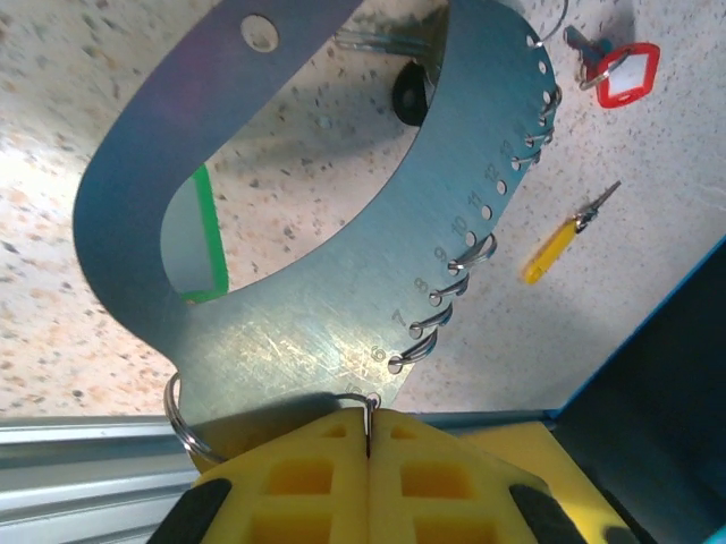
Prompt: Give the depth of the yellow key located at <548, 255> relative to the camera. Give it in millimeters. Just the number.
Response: 272

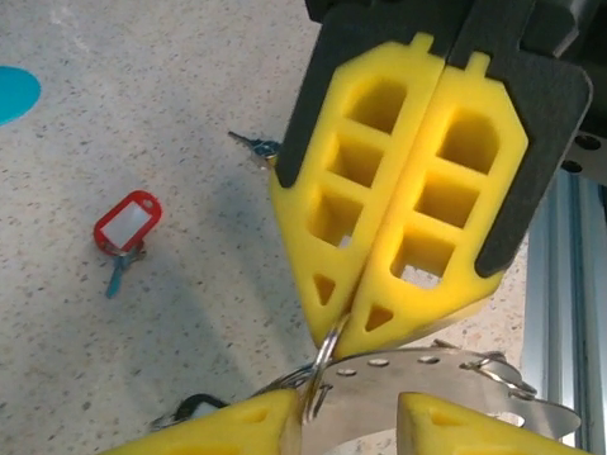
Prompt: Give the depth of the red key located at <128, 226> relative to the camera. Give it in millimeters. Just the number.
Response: 276

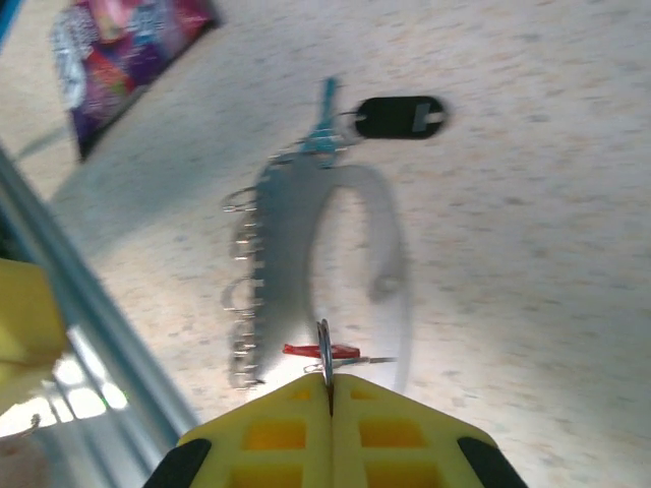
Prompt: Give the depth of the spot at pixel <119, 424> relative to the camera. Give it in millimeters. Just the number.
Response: 258

